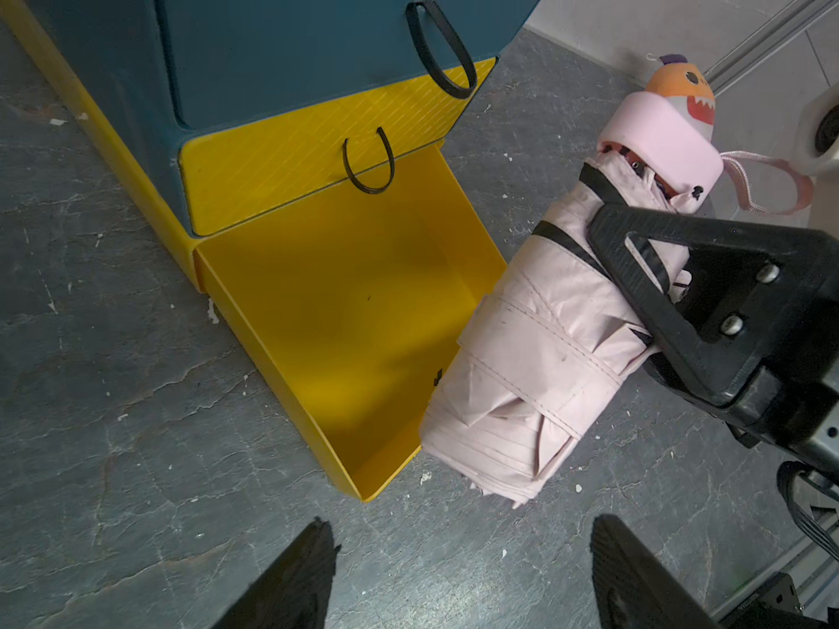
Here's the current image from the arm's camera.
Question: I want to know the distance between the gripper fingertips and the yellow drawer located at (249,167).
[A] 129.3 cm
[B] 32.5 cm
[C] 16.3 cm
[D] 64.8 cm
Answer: [C] 16.3 cm

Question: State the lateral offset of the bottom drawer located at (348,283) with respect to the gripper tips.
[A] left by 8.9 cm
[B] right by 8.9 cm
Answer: [A] left by 8.9 cm

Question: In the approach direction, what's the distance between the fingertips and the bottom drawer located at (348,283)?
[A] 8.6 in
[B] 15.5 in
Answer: [A] 8.6 in

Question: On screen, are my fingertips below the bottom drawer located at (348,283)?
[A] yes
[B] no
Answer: [A] yes

